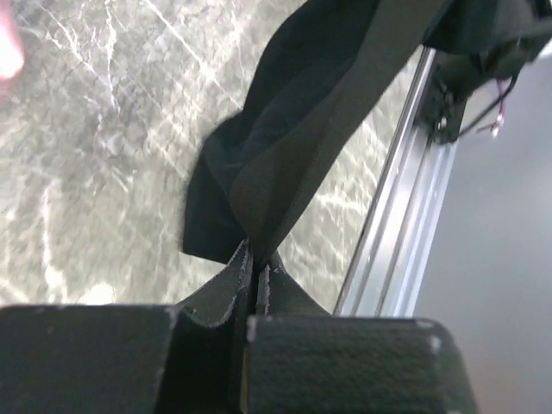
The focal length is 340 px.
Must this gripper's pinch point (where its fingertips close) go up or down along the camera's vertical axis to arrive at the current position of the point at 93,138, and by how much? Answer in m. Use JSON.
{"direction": "up", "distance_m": 0.089}

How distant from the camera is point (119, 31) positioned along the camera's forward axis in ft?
1.224

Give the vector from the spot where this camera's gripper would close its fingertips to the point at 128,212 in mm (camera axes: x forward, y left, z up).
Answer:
(180, 138, 14)

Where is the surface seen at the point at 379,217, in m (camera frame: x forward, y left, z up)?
(0.418, -0.129, -0.011)

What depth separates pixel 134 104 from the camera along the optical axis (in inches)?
14.09

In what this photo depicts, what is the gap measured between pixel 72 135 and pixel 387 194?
0.362 metres

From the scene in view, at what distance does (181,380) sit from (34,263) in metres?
0.324

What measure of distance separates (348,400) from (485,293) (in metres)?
0.501

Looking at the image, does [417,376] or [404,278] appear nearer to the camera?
[417,376]

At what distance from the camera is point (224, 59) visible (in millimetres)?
406

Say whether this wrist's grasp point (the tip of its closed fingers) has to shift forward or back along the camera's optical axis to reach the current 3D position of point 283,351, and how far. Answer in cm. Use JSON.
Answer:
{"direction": "back", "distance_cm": 11.8}

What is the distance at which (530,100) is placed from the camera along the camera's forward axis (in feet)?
1.874

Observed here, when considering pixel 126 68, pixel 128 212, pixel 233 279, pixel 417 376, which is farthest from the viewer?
pixel 126 68

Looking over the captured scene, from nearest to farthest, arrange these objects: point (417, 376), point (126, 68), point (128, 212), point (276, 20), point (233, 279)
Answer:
point (417, 376), point (233, 279), point (128, 212), point (126, 68), point (276, 20)

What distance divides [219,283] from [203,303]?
0.049 ft

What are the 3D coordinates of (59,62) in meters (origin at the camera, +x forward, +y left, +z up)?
(0.344, 0.222, 0.151)

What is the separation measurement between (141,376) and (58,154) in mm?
358

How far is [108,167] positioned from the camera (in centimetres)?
33.4

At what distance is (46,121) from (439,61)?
52.6 cm

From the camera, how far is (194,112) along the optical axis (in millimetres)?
377

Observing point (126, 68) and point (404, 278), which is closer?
point (126, 68)

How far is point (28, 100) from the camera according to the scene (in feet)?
1.069

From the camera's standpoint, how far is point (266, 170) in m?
0.135

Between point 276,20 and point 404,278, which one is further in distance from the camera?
point 276,20

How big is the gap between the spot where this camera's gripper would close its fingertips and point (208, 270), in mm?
204

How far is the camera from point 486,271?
450mm

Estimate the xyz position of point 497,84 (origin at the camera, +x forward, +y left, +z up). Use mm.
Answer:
(536, -357, 201)
